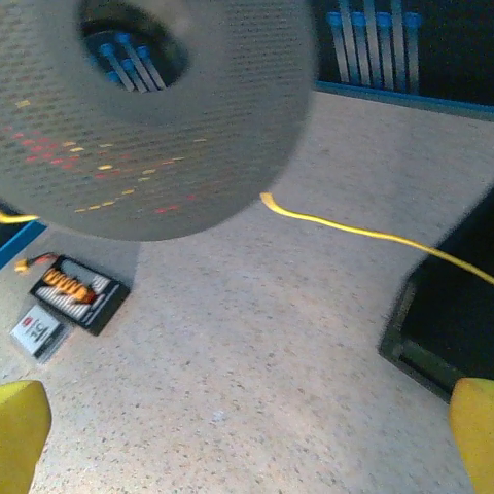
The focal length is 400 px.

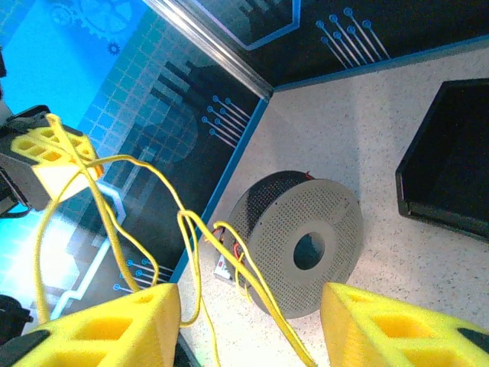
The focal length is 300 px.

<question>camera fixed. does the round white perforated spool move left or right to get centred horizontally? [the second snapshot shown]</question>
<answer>left</answer>
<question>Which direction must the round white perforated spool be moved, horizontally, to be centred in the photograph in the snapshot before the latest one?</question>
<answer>right</answer>
